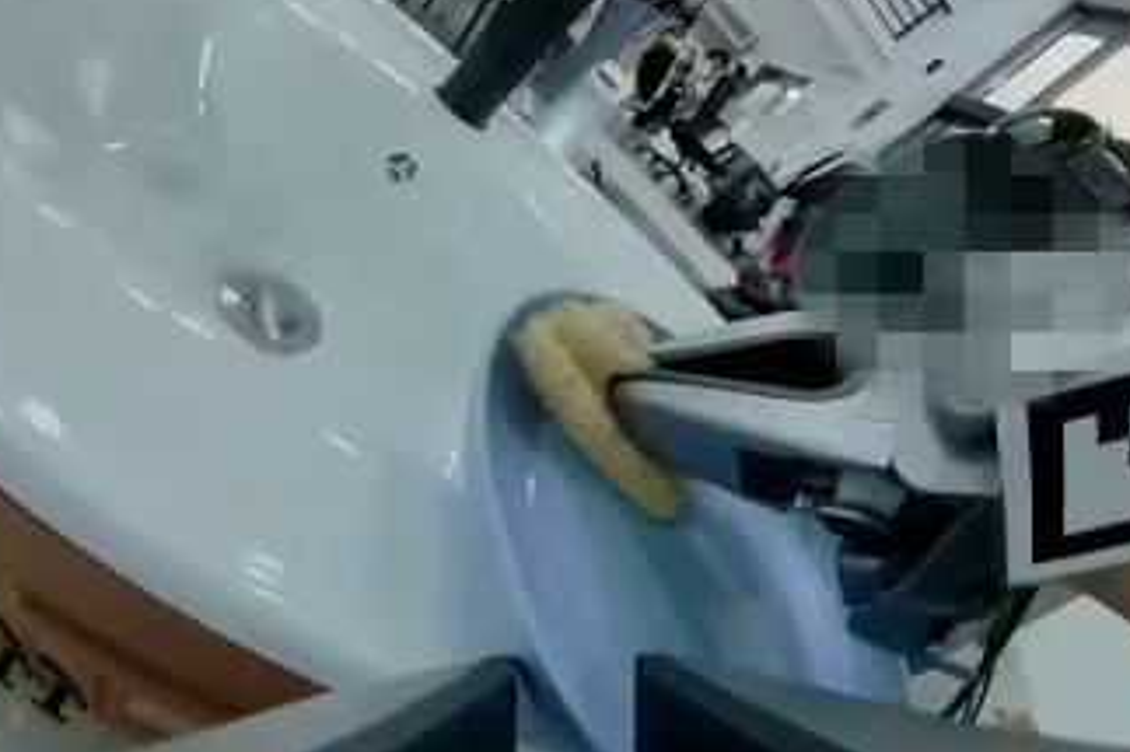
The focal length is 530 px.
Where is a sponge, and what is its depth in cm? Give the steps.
Position in the image: (575, 344)
Opposite edges: (573, 299), (613, 483)
Apparent size = √((613 - 573)² + (483 - 299)²) = 188 px
Actual size ≈ 6.5 cm
Distance = focal length × actual size / apparent size = 530 × 6.5 / 188 = 18.3 cm
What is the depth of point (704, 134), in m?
3.74
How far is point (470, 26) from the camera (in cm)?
198.2
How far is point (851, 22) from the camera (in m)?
3.94
